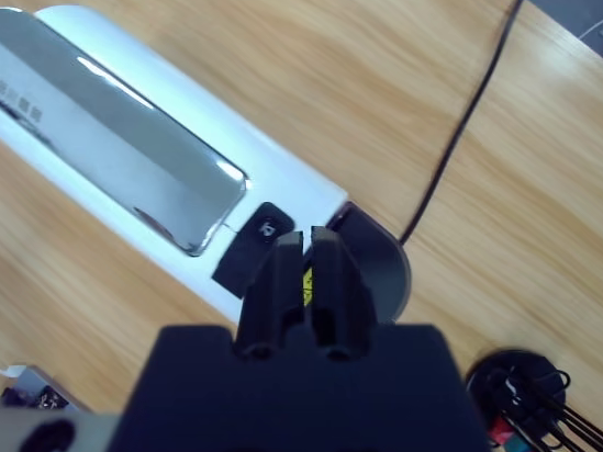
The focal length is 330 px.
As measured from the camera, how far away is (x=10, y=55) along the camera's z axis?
161 mm

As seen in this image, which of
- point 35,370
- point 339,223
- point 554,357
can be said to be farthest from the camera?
point 35,370

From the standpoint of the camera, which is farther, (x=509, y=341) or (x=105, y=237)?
(x=105, y=237)

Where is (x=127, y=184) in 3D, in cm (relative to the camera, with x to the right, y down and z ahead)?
(-8.3, -2.0, 15.8)

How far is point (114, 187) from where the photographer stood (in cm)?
16.0

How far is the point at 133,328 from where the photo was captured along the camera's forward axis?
1.245ft

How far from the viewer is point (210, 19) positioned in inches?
15.06

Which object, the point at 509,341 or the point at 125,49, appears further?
the point at 509,341

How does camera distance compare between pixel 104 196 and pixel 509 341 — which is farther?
pixel 509 341

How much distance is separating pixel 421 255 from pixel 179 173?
0.941 ft

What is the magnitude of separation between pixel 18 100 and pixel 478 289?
41.0 centimetres

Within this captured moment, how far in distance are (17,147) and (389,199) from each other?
0.315 metres

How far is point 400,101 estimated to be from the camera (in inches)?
14.45

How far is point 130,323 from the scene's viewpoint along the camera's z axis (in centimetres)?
38.0

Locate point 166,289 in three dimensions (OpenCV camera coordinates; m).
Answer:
(-0.159, 0.074, 0.378)

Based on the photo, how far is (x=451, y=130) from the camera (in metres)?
0.362

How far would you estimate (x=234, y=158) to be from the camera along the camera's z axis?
0.528ft

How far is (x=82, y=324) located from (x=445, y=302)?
0.426 meters

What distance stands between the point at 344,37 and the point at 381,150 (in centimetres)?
13.0

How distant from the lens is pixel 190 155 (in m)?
0.157

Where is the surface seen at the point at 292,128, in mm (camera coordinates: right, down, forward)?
(-10, -108, 374)

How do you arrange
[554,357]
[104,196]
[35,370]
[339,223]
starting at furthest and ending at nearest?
1. [35,370]
2. [554,357]
3. [339,223]
4. [104,196]

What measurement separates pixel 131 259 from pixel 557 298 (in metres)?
0.483
